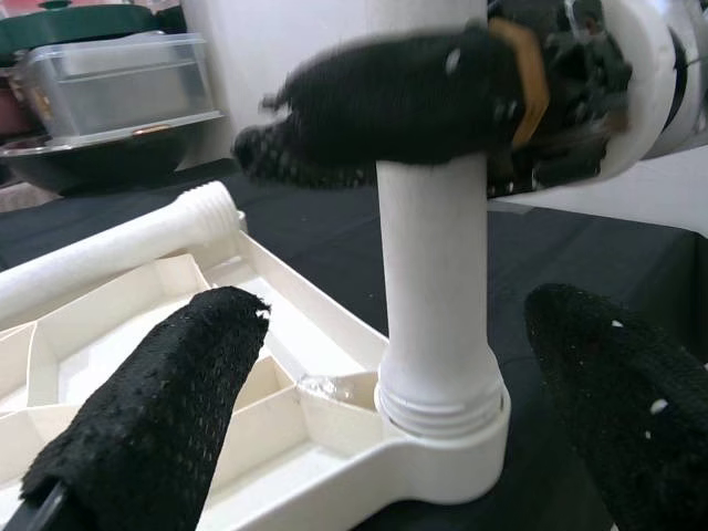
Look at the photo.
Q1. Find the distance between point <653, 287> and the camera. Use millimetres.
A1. 320

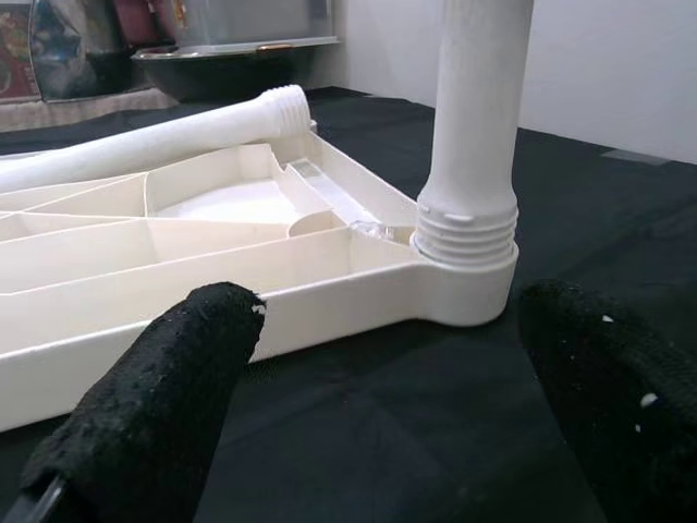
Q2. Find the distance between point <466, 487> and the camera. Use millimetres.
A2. 148

